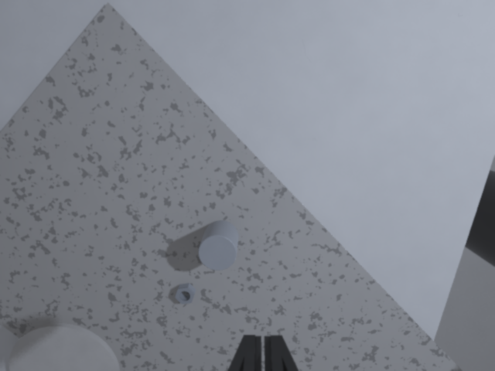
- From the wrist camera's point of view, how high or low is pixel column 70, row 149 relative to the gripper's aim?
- 4.8 centimeters up
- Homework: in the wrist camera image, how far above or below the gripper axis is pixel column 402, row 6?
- 13.5 centimeters up
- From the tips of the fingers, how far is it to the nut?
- 14.8 centimeters
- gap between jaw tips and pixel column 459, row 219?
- 19.1 centimeters
